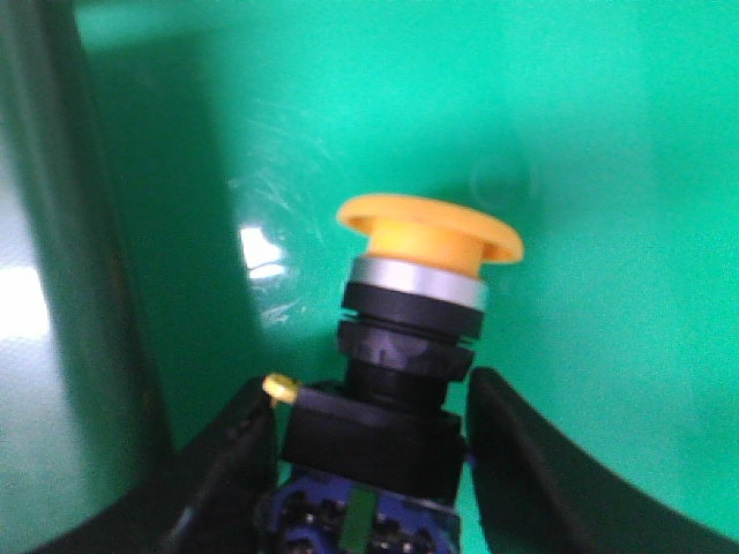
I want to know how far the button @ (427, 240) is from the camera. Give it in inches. 4.1 in
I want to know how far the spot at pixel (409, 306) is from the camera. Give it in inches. 3.9 in
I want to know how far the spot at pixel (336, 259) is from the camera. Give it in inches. 6.2 in
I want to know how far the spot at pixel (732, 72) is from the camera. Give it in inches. 6.4 in
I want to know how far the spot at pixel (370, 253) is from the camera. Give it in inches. 4.3 in
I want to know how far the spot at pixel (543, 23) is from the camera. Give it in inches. 6.3 in
